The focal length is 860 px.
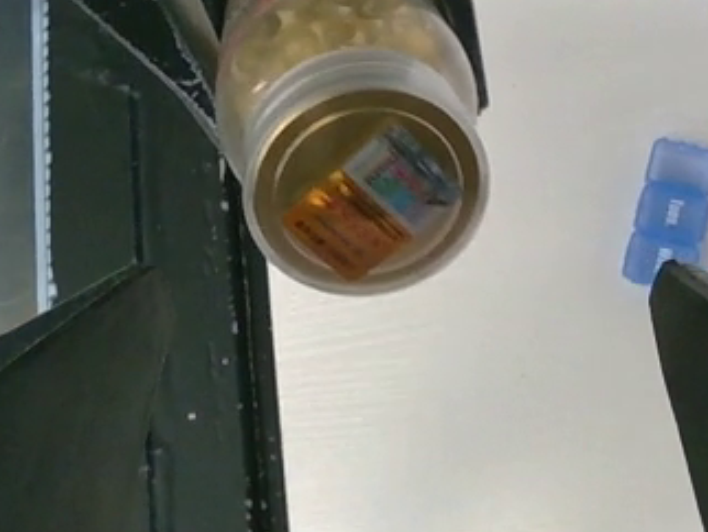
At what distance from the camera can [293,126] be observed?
0.447 feet

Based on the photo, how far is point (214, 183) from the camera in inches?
21.97

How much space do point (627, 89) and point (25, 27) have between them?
411 mm

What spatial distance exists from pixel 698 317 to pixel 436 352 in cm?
39.2

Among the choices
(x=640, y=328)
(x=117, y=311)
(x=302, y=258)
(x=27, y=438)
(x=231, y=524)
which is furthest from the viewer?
(x=231, y=524)

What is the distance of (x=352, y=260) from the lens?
148 millimetres

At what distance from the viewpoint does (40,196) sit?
0.580 m

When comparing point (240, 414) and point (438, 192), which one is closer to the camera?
point (438, 192)

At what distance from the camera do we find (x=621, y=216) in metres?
0.503

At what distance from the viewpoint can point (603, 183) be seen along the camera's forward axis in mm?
508

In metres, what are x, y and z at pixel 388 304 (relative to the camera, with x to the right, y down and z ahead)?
(0.021, 0.023, 0.526)

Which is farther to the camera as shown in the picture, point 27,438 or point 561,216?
point 561,216

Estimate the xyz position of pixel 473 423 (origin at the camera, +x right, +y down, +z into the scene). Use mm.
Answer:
(70, 91, 506)

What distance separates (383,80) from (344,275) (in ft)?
0.113

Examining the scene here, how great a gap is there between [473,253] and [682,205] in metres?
0.125

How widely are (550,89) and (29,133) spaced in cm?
34.7

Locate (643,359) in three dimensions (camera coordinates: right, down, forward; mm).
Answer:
(166, 54, 491)

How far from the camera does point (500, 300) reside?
20.15 inches

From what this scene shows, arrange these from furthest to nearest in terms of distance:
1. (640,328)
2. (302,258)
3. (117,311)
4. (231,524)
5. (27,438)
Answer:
(231,524) → (640,328) → (302,258) → (117,311) → (27,438)

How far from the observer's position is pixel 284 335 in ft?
1.764

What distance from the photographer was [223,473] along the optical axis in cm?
53.2

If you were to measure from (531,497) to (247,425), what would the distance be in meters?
0.173

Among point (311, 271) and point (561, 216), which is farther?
point (561, 216)
